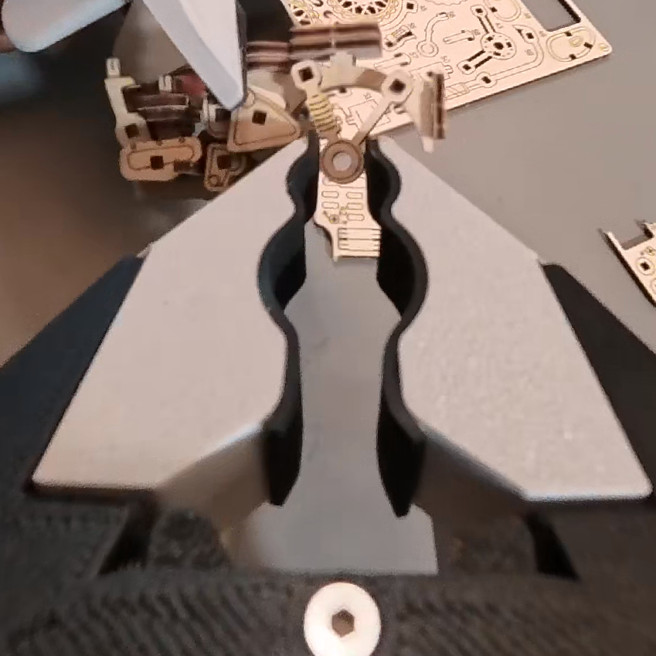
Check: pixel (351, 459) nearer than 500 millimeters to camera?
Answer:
yep
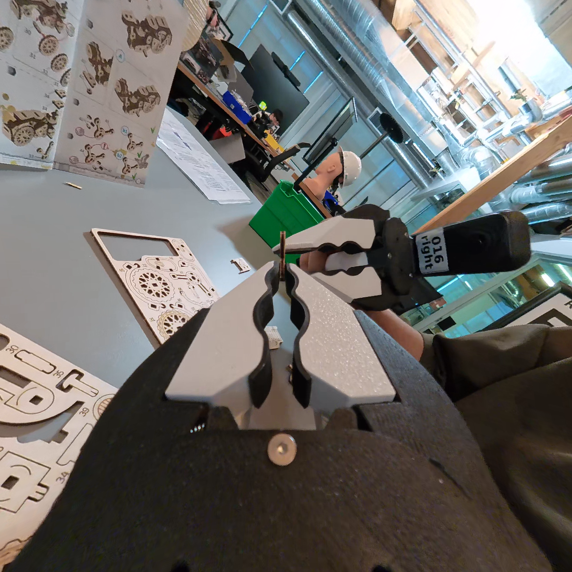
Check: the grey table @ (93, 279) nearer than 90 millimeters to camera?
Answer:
nope
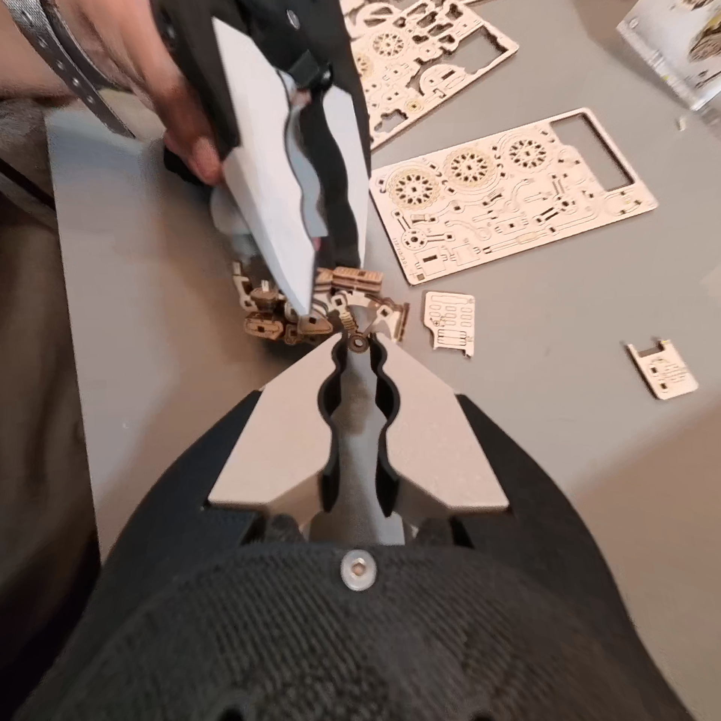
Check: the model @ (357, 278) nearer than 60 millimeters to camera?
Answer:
nope
